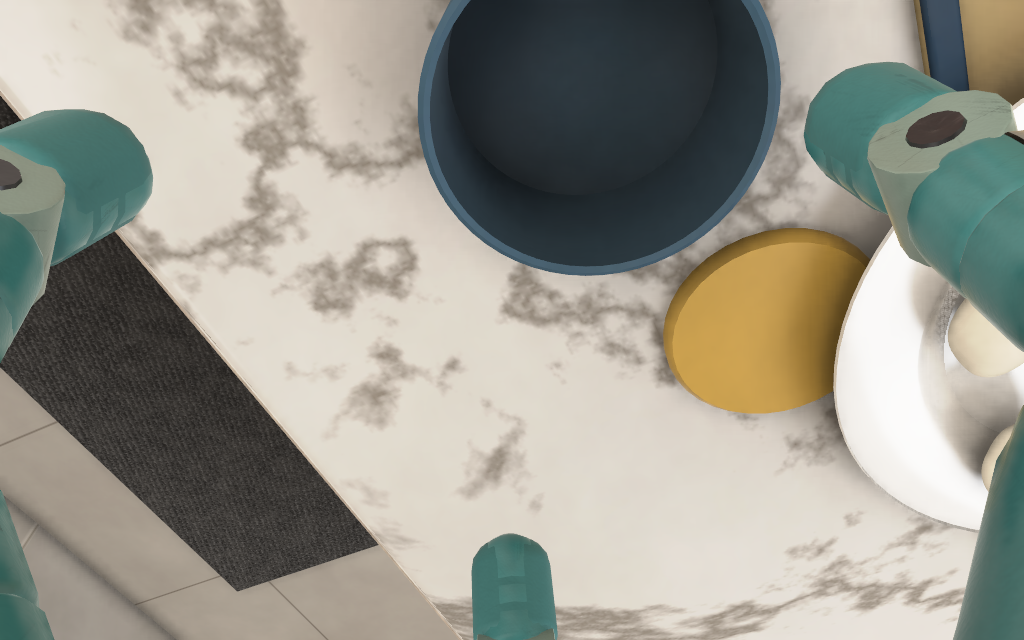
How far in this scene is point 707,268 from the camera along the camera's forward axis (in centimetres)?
26.6

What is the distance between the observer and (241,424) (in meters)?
1.27

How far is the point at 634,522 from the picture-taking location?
0.34 m

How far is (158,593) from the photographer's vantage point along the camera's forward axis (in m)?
1.53

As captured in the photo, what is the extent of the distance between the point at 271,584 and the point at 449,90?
1.50 metres

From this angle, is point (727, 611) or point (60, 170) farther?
point (727, 611)

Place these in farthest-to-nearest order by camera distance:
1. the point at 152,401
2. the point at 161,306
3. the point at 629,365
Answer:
the point at 152,401
the point at 161,306
the point at 629,365

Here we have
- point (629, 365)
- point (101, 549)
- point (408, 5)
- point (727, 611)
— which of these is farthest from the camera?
point (101, 549)

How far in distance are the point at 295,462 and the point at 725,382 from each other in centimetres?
115.2

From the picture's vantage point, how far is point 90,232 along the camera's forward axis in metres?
0.10

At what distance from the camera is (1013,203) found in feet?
0.25

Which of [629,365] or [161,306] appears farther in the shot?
[161,306]

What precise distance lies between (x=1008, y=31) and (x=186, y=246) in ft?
0.89

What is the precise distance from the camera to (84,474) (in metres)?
1.34

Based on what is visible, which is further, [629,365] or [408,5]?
[629,365]

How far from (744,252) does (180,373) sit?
3.727 feet

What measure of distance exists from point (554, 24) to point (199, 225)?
13.7 cm

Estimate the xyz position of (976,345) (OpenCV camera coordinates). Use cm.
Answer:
(15.1, 0.8, 24.6)

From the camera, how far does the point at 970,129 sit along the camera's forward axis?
0.294 feet

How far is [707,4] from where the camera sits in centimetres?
21.5

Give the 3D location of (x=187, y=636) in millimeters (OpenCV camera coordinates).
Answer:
(-694, 677, 1612)

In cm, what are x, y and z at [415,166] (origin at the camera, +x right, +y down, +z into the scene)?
(-3.2, -5.0, 24.7)

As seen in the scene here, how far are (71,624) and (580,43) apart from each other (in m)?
1.59
